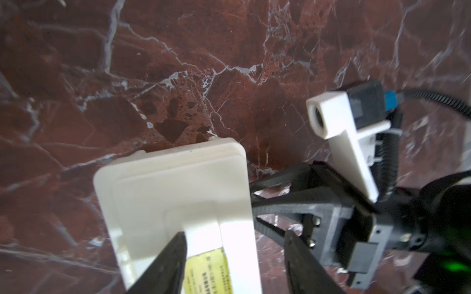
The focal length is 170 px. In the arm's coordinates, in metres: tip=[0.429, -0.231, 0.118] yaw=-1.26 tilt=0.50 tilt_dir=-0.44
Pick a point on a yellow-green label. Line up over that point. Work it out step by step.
Yellow-green label: at (206, 268)
Spot straight below the gripper: (228, 227)
Gap right in the image: about -0.014 m
Gap up in the image: about -0.024 m
Image right, in the arm's axes = (cos(yaw), sin(yaw)) = (cos(-1.26), sin(-1.26)) = (0.306, -0.952)
Image up, in the arm's axes = (-sin(yaw), cos(yaw)) = (0.952, 0.306)
Move = gap right * image right + gap up * image up = -0.014 * (0.306, -0.952) + (-0.024) * (0.952, 0.306) = (-0.027, 0.006) m
Goal = tip + move = (0.429, -0.231) + (-0.027, 0.006) = (0.402, -0.225) m
Length of the move = sqrt((-0.027)^2 + 0.006^2) = 0.028 m
Lined up before the move (within 0.02 m)? 0.028 >= 0.02, so no
